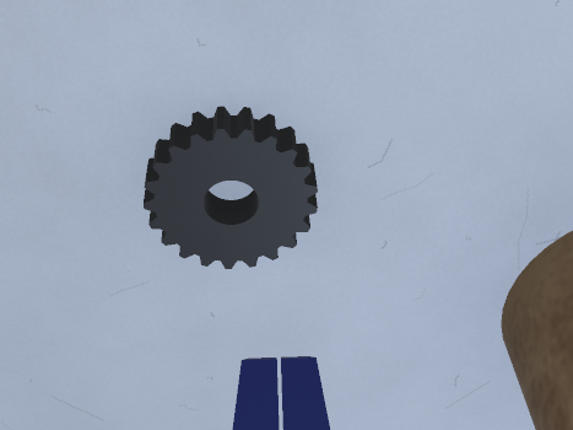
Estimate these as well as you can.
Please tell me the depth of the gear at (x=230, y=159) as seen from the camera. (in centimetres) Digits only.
17.4

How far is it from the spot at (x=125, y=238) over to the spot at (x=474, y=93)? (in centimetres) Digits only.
8.5

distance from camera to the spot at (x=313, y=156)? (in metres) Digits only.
0.185

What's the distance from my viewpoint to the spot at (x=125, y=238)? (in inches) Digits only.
7.7

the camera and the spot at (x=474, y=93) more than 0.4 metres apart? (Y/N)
N.

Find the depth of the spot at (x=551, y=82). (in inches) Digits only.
7.0

